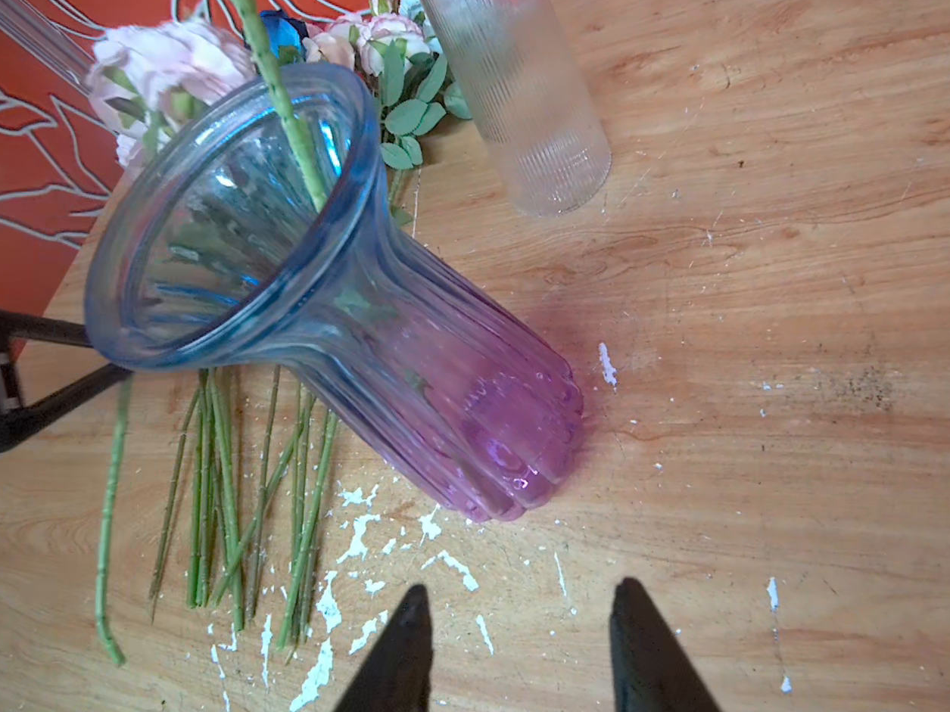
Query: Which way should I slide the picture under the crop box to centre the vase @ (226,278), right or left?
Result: Right
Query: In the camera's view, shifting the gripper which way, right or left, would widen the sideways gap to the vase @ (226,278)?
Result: Right
